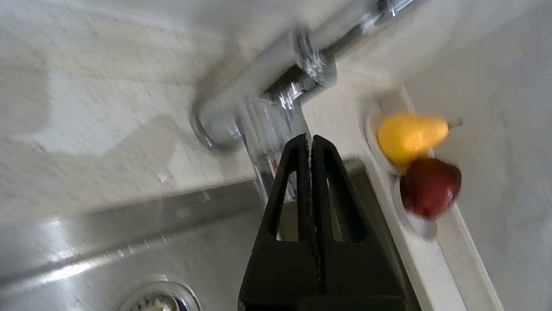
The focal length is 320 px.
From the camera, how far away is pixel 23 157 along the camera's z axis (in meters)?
0.163

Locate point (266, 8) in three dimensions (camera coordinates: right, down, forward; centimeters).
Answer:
(-0.7, -11.0, 23.6)

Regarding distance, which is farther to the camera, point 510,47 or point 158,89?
point 510,47

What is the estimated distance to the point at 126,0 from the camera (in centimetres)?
18.3

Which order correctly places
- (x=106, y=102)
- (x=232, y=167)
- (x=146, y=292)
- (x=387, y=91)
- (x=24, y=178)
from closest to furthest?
(x=24, y=178), (x=106, y=102), (x=232, y=167), (x=146, y=292), (x=387, y=91)

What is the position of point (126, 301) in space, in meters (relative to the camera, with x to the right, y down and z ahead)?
(-0.170, 0.166, 0.352)

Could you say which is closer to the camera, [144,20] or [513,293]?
[144,20]

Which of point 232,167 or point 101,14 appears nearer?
point 101,14

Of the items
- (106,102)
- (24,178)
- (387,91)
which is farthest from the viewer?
(387,91)

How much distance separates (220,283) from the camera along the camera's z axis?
1.442 ft

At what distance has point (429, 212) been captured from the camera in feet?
1.385

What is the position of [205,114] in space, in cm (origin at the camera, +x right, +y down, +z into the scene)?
(-5.8, -3.4, 25.8)

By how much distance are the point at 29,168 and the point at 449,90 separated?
518 millimetres

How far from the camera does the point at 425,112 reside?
1.659 feet

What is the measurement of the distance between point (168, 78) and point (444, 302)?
0.446 meters

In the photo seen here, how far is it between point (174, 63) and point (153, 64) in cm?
1.6

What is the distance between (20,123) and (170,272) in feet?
0.937

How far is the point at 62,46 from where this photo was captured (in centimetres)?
18.0

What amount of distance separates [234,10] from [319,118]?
199 mm

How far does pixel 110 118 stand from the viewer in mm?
206

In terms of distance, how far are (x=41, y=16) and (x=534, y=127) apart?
53.1cm

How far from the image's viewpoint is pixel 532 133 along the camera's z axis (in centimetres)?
41.6

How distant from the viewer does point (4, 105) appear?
6.51 inches
